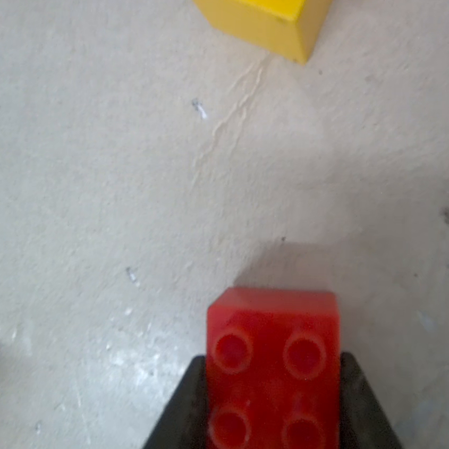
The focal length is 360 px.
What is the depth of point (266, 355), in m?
0.08
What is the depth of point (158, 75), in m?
0.11
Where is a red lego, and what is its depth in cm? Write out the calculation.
Position in the image: (273, 330)
Edge pixels: (208, 396), (338, 398)
Size in the image = sqrt((338 - 208)^2 + (398 - 396)^2) = 130 px
Real size: about 2.9 cm
Depth = focal length * real size / size in the image = 360 * 2.9 / 130 = 8.0 cm
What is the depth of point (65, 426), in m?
0.12
